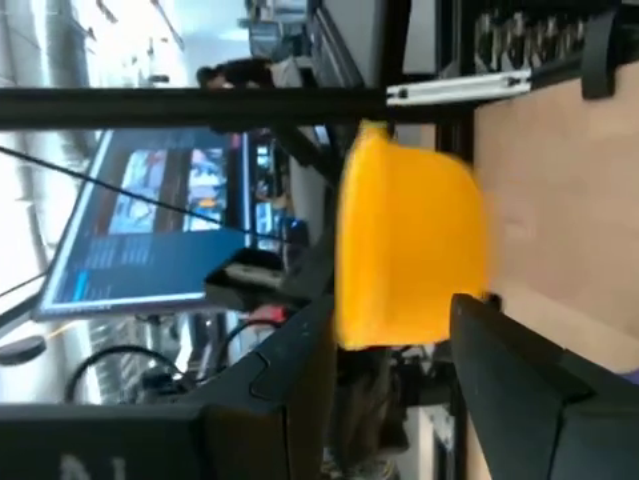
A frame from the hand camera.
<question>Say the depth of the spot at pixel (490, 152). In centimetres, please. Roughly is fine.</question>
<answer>46 centimeters</answer>
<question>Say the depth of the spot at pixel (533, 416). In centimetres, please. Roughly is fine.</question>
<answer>6 centimeters</answer>
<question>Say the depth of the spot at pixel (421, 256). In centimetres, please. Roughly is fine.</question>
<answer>16 centimeters</answer>
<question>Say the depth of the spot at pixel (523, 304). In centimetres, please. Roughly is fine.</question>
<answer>41 centimeters</answer>
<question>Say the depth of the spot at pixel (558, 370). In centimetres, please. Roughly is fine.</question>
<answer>6 centimeters</answer>
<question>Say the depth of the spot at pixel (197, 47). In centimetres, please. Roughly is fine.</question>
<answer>494 centimeters</answer>
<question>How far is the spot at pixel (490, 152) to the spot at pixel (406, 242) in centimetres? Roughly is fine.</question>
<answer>36 centimeters</answer>
